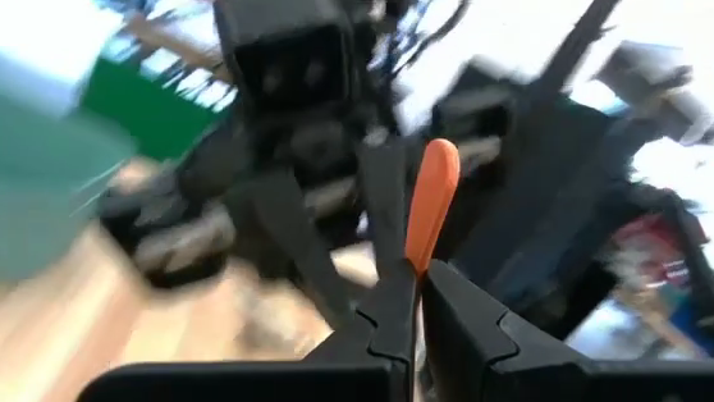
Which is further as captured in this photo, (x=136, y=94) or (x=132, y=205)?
(x=136, y=94)

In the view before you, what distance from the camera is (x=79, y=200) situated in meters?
0.43

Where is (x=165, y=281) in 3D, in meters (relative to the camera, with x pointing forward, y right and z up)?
(0.193, -0.087, -0.037)

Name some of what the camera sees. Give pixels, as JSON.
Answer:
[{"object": "orange-handled spoon", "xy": [430, 202]}]

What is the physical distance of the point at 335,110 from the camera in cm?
19.3

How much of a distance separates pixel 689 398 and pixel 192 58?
1.93 meters

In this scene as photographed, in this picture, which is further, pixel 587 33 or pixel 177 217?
pixel 587 33

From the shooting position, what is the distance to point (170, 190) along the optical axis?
7.27 inches

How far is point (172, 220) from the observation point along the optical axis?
183 millimetres

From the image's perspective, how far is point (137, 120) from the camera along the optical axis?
4.955 ft

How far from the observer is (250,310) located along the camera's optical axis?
54.3cm

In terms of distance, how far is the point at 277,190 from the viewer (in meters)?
0.17

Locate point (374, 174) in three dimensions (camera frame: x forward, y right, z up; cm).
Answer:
(17.0, 0.7, 1.1)

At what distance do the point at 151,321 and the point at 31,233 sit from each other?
0.457ft

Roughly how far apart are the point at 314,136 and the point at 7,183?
19.94 inches

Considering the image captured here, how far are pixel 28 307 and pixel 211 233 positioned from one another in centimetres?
33.4

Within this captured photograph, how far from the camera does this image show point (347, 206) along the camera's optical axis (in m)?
0.19

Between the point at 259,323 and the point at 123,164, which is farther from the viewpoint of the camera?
the point at 259,323
